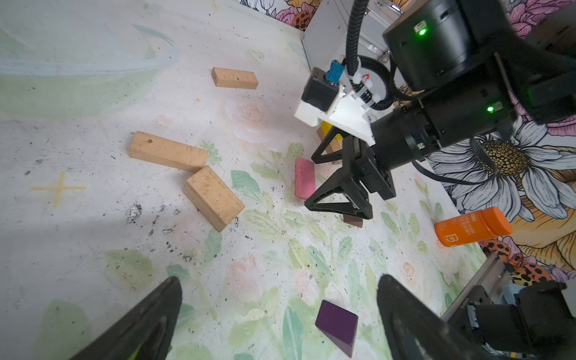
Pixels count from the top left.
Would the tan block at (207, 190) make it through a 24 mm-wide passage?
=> No
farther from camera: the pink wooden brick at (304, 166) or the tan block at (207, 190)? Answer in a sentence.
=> Between the pink wooden brick at (304, 166) and the tan block at (207, 190), the object deeper in the scene is the pink wooden brick.
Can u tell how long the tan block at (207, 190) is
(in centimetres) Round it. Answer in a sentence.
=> The length of the tan block at (207, 190) is about 6 cm.
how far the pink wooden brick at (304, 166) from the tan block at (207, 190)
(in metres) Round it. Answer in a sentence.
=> The straight-line distance between the pink wooden brick at (304, 166) and the tan block at (207, 190) is 0.16 m.
